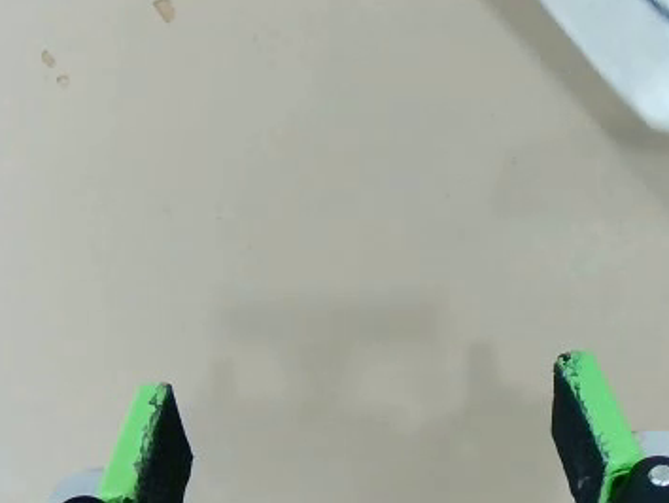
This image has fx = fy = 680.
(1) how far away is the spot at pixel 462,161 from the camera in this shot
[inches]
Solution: Roughly 9.9 in
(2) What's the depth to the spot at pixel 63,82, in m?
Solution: Roughly 0.284 m
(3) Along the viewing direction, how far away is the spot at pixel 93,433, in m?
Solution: Roughly 0.273 m
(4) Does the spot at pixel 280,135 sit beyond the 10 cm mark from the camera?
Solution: Yes
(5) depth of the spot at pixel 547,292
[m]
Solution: Roughly 0.244 m
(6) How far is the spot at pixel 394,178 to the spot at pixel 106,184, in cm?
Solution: Roughly 12.1 cm
